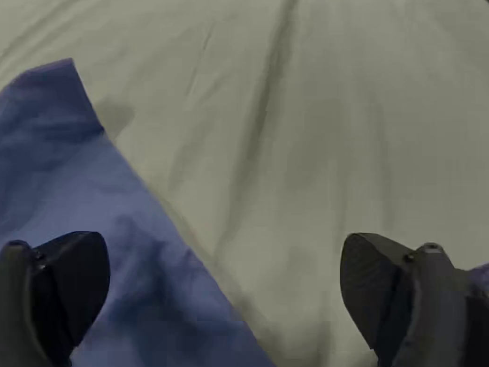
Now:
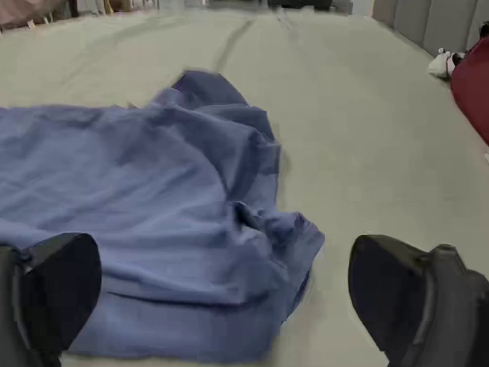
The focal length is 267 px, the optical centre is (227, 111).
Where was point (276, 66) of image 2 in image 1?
[384, 48]
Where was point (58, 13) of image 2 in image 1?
out of view
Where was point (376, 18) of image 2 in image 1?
out of view
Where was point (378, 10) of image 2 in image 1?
out of view
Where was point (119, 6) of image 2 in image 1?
out of view
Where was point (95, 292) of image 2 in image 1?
on the gripper
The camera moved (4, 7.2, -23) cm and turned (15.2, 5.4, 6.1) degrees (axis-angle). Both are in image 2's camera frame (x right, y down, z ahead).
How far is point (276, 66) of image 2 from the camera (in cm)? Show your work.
Match in image 1: (384, 48)
Lens distortion: too large to triangulate
Estimated depth ≈ 49.3 cm
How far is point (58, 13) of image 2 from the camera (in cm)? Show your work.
Match in image 1: out of view, so can't triangulate
Estimated depth ≈ 135.5 cm
